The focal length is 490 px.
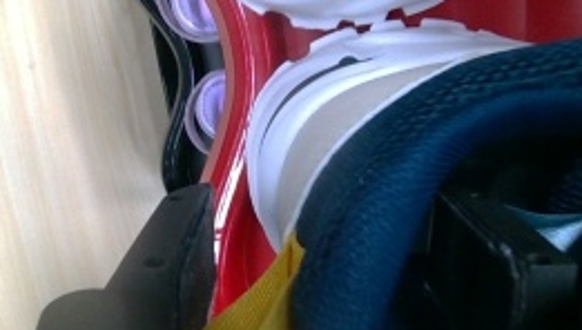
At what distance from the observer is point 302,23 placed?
14.7cm

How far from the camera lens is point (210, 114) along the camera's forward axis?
34.0 cm

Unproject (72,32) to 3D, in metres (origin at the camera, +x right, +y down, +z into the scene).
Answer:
(-0.190, -0.115, 0.421)

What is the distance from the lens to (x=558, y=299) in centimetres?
6.9

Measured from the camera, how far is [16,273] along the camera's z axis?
44.0 cm

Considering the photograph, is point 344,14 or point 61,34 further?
point 61,34

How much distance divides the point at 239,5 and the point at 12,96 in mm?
350

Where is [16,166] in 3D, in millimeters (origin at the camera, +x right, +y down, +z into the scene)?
(-245, 1, 427)

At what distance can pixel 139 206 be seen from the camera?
462 mm

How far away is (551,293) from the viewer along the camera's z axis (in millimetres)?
69

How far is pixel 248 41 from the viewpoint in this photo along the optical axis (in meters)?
0.15

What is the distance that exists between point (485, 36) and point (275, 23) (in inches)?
2.41

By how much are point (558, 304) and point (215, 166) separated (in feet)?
0.38

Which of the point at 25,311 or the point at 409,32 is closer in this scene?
the point at 409,32

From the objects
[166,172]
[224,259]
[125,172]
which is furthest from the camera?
[125,172]

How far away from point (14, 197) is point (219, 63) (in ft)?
0.78

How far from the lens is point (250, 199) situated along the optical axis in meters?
0.16
